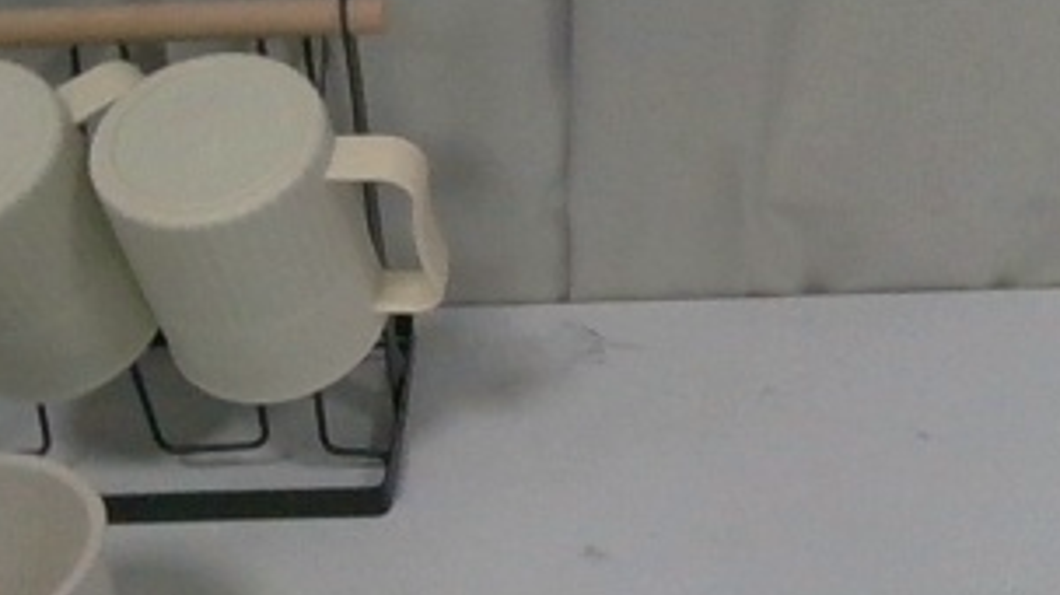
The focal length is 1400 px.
A gripper closing on the cup at (222, 173) needs an opening of about 4 in.
